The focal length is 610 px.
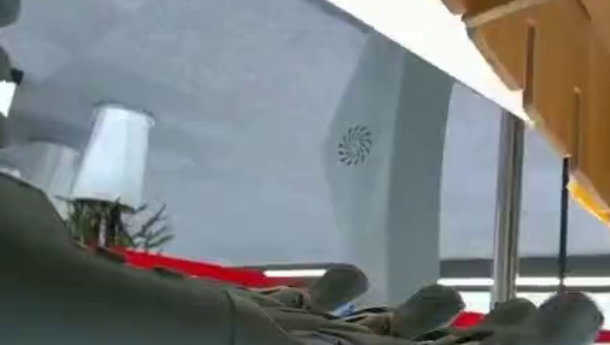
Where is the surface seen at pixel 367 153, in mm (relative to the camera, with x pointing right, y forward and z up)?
(135, 1297, 41)

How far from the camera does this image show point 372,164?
127.5 centimetres

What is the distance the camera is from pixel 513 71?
0.14m

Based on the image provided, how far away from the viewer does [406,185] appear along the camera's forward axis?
125.5 cm

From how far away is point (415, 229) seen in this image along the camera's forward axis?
1.25 metres

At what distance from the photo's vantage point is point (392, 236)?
120.5cm

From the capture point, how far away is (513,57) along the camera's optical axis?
14.5 cm

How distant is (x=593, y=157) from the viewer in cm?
16.2

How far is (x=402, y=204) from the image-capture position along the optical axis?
1.24 meters

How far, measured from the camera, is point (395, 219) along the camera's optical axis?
1.22 meters
